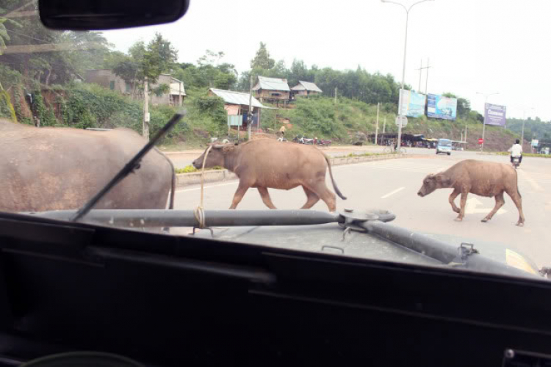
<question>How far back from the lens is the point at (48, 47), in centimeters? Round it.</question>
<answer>385 cm</answer>
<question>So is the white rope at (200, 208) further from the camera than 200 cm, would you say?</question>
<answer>yes</answer>
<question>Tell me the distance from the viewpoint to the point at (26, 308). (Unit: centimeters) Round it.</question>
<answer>377 cm</answer>
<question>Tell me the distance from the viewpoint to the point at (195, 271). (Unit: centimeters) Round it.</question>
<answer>338 cm</answer>
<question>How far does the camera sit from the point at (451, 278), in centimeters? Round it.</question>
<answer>303 cm</answer>
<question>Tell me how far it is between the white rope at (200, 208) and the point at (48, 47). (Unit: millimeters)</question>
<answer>1218 mm</answer>
